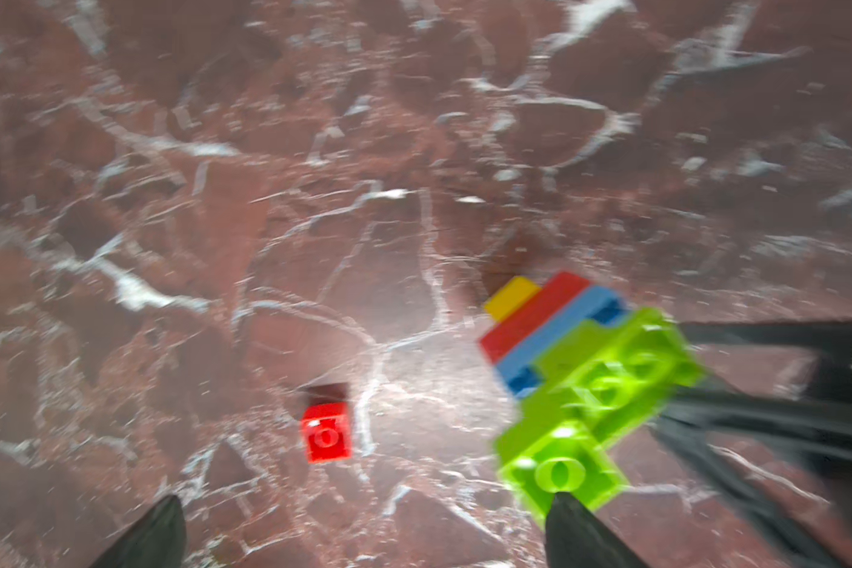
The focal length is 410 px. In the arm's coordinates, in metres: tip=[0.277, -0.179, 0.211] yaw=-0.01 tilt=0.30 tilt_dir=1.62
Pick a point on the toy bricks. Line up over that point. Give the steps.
Toy bricks: pixel (585, 383)
Spot straight below the gripper: (371, 305)
Error right in the picture ≈ 0.086 m
Error up in the picture ≈ 0.000 m
Picture right, in the arm's axes = (cos(yaw), sin(yaw)) = (cos(-0.01), sin(-0.01)) = (1.000, -0.010)
Picture up, in the arm's axes = (-sin(yaw), cos(yaw)) = (0.010, 1.000)
Move = error right × picture right + error up × picture up = 0.086 × (1.000, -0.010) + 0.000 × (0.010, 1.000) = (0.086, -0.001) m
Target = tip + move = (0.277, -0.179) + (0.086, -0.001) = (0.363, -0.180) m
Length of the move = √(0.086² + (-0.001)²) = 0.086 m
Lined up already (within 0.02 m)? 0.086 ≥ 0.02, so no
